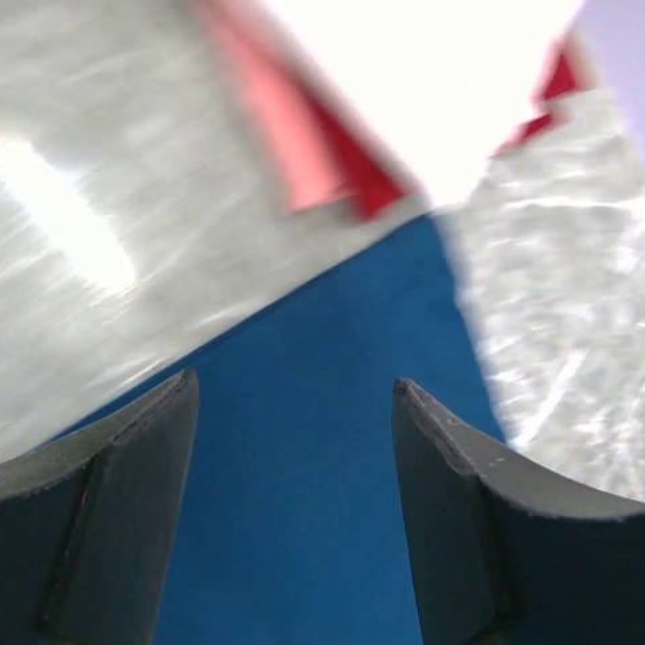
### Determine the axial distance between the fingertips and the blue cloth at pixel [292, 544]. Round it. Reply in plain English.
Measured along the approach axis, the fingertips are short of the blue cloth at pixel [292, 544] by 0.02 m.

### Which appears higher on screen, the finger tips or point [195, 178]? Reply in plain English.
Point [195, 178] is higher in the photo.

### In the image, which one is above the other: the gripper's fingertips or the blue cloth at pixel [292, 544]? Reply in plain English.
In the image, the gripper's fingertips are above the blue cloth at pixel [292, 544].

